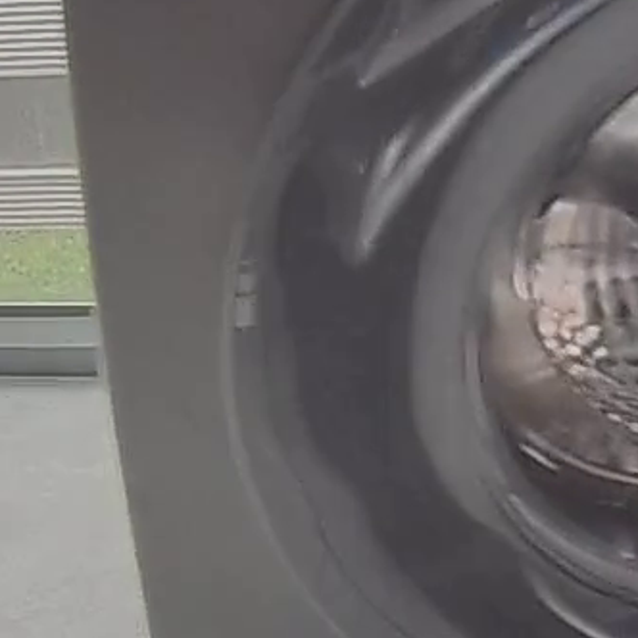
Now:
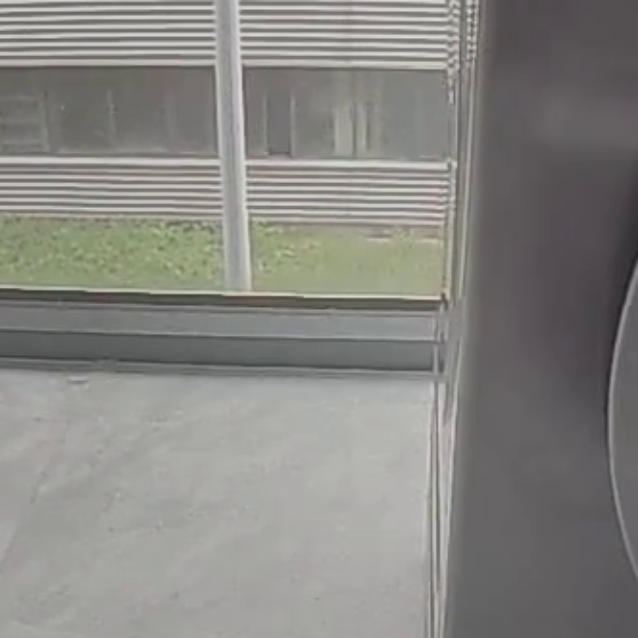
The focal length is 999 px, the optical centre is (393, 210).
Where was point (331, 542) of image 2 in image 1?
hidden
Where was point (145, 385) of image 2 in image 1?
out of view
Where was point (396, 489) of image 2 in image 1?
hidden
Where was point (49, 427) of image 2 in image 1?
out of view
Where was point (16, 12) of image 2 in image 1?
out of view
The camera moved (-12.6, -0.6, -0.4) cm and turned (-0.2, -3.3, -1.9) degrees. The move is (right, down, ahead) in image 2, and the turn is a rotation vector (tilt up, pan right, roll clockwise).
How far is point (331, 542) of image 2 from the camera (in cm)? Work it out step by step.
In image 1: hidden, so can't triangulate
Depth: about 94.2 cm
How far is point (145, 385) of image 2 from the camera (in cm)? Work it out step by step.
In image 1: out of view, so can't triangulate
Depth: about 119.5 cm
